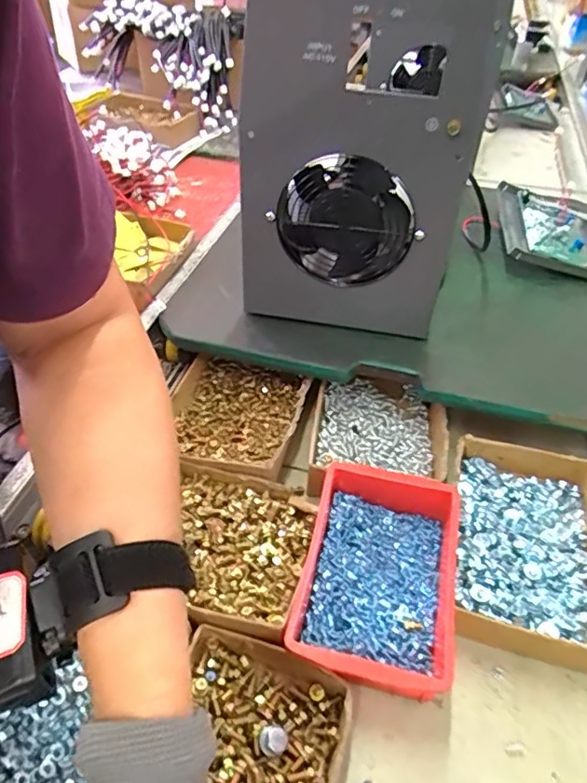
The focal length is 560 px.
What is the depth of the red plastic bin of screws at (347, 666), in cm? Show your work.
Endpoints: (370, 467), (370, 687)
Physical span ≈ 20.3 cm
Span in the image = 687 - 467 = 220 px
Distance from the camera = focal length * physical span / span in the image = 560 * 20.3 / 220 = 51.7 cm
